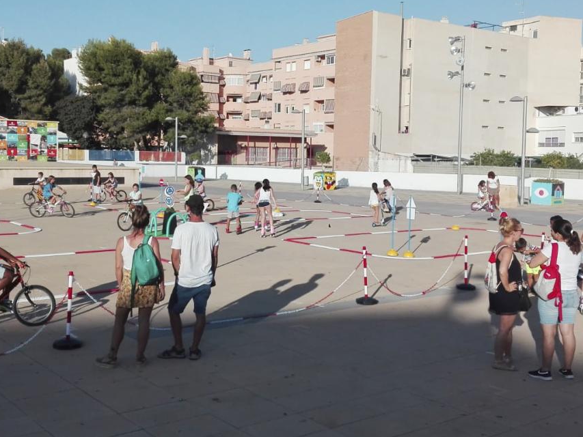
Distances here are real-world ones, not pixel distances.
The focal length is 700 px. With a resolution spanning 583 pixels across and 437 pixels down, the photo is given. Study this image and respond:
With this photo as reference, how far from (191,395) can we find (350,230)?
52.1 ft

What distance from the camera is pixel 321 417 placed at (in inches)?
249

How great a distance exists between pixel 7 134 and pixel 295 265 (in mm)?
36479

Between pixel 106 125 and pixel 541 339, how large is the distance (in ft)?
220

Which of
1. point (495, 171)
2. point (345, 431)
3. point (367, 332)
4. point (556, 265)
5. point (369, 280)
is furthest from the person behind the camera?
point (495, 171)

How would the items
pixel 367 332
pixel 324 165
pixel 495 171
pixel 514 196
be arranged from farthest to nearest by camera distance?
pixel 324 165
pixel 495 171
pixel 514 196
pixel 367 332

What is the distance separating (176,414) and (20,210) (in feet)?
75.4

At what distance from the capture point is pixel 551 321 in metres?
7.49

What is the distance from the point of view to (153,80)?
74.0 m

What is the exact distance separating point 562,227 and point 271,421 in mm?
3930

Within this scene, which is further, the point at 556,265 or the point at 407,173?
the point at 407,173

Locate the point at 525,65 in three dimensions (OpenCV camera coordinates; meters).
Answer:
(25.11, -16.51, 76.17)

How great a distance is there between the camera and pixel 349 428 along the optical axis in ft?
20.0

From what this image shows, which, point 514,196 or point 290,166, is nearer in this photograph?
point 514,196

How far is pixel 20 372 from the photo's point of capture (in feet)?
24.2

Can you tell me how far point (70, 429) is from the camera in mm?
5856

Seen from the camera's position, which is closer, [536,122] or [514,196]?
[514,196]

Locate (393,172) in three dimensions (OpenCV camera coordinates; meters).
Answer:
(7.49, -3.41, 52.00)

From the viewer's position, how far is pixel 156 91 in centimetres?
7449

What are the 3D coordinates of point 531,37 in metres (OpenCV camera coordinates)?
(26.37, -19.90, 77.90)

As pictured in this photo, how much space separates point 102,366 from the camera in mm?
7555

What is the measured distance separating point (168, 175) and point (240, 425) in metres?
58.9

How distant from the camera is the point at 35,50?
74200 mm
